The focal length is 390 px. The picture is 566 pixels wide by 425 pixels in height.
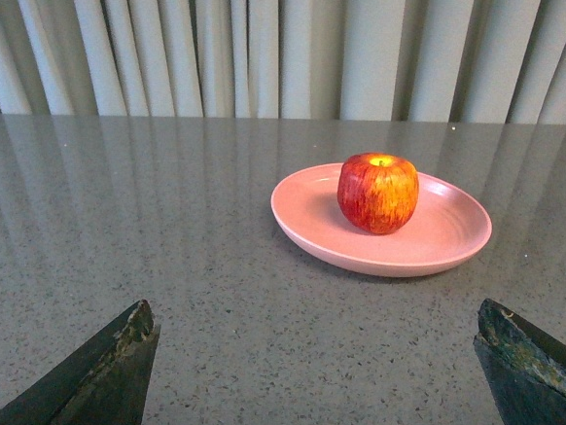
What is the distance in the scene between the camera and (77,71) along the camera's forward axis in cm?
69.4

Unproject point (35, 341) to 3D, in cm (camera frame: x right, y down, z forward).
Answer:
(-15.5, 8.1, 23.5)

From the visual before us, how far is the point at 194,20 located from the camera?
645 mm

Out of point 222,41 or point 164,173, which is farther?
point 222,41

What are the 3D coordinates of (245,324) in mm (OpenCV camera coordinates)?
(-25, 74, 255)

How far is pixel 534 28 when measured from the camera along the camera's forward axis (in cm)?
67.0

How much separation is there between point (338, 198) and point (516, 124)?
55.1 cm

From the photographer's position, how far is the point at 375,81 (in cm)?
69.7

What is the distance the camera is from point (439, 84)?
2.300ft

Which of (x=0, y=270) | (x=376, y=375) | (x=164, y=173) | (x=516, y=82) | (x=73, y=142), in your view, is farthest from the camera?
(x=516, y=82)

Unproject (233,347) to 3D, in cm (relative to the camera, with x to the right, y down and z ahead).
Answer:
(-3.0, 8.4, 23.7)

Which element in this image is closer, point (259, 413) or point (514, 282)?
point (259, 413)

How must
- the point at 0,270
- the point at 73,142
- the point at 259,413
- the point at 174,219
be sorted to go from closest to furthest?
the point at 259,413 < the point at 0,270 < the point at 174,219 < the point at 73,142

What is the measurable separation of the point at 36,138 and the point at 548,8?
2.760 ft

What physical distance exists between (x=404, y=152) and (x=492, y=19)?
29.6 centimetres

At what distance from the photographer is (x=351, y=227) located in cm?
36.4

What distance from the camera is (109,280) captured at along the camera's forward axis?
291mm

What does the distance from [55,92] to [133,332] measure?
0.76 m

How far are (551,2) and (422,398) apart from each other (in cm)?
70.4

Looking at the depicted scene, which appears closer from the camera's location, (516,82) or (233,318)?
(233,318)

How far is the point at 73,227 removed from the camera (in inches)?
14.16

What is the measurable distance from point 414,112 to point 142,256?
0.60 m

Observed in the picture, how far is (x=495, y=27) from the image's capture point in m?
0.66
